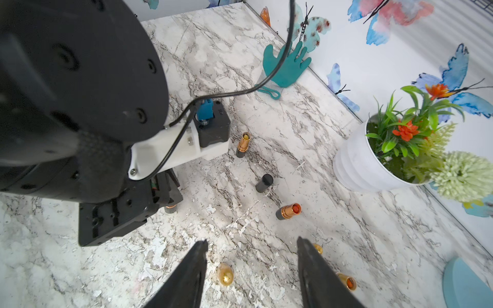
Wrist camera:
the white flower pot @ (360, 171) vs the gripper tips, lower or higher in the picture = higher
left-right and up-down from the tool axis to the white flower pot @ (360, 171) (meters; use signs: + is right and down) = [0.19, 0.07]
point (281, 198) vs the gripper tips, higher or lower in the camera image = higher
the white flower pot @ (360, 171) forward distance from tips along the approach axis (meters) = 0.19
